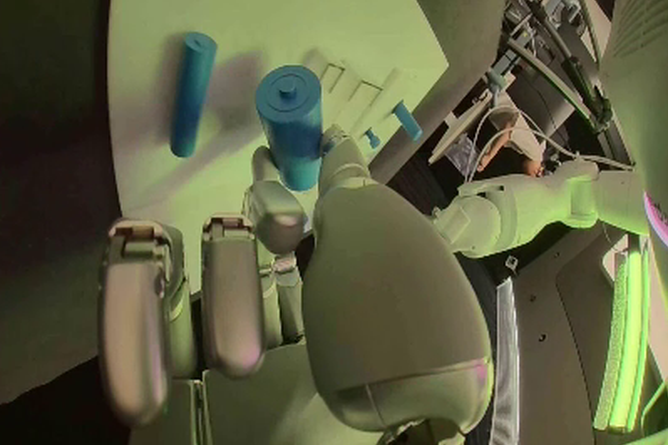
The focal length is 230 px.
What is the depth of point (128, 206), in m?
0.114
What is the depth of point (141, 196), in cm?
11.8
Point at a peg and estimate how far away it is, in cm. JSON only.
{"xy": [190, 91], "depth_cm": 8.1}
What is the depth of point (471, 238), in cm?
32.2
